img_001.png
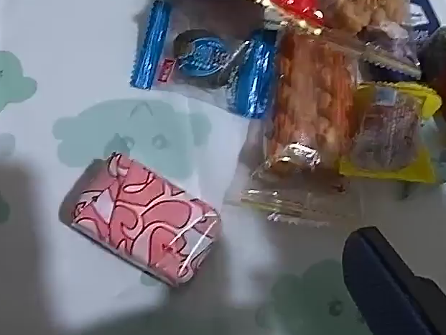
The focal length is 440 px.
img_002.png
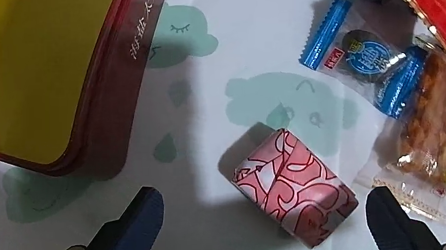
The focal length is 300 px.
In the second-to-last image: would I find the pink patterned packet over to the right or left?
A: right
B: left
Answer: B
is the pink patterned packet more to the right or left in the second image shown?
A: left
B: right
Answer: B
